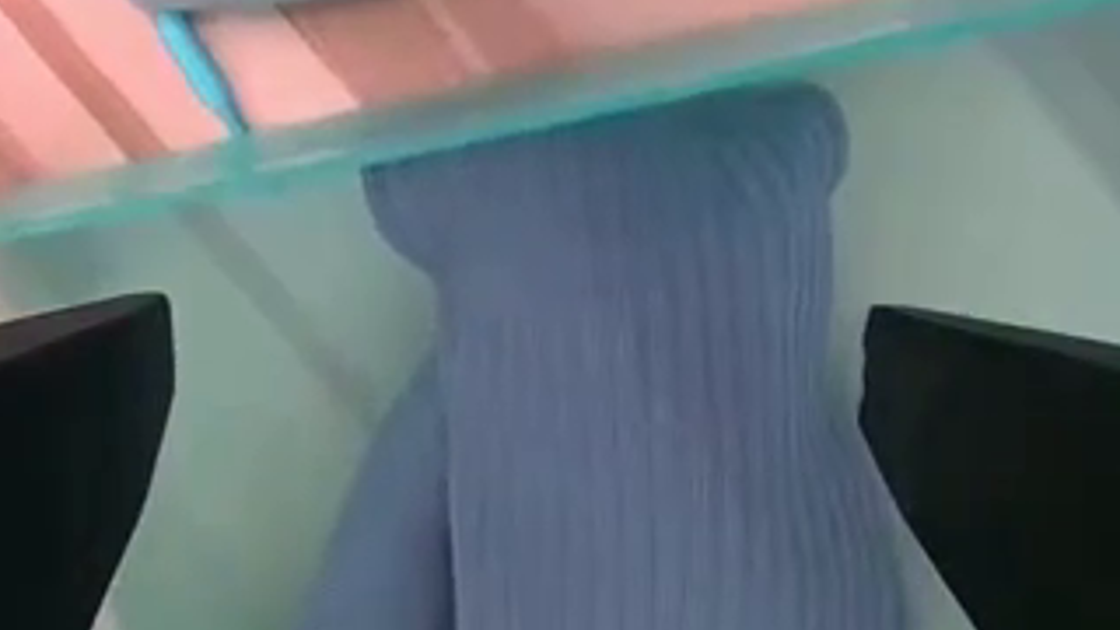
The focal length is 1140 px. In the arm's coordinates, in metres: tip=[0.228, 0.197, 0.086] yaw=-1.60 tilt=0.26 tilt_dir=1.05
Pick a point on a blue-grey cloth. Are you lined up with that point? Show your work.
Blue-grey cloth: at (607, 607)
Spot straight below the gripper: (583, 192)
Gap right in the picture ≈ 0.006 m
Gap up in the picture ≈ -0.072 m
Picture right, in the arm's axes = (cos(yaw), sin(yaw)) = (cos(-1.60), sin(-1.60)) = (-0.029, -1.000)
Picture up, in the arm's axes = (-sin(yaw), cos(yaw)) = (1.000, -0.029)
Move = gap right · picture right + gap up · picture up = 0.006 · (-0.029, -1.000) + (-0.072) · (1.000, -0.029) = (-0.072, -0.004) m
New position = tip + move = (0.228, 0.197) + (-0.072, -0.004) = (0.156, 0.193) m
Length of the move = √((-0.072)² + (-0.004)²) = 0.072 m
Lined up (within 0.02 m)? 0.072 ≥ 0.02, so no
